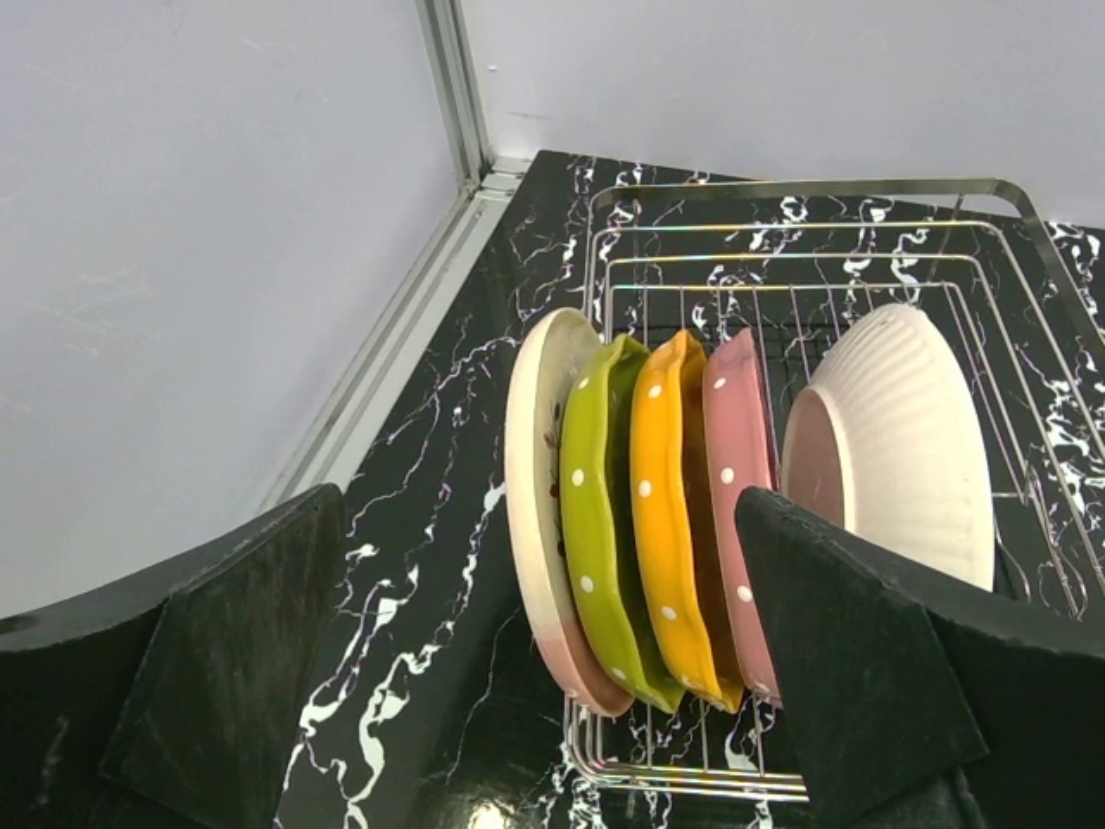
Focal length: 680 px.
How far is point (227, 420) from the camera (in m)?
0.50
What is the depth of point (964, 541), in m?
0.24
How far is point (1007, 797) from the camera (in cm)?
6.7
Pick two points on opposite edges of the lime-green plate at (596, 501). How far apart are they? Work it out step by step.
True span ≈ 15.4 cm
Edges: (595, 354), (632, 694)
Apparent span = √((632 - 595)² + (694 - 354)²) = 342 px
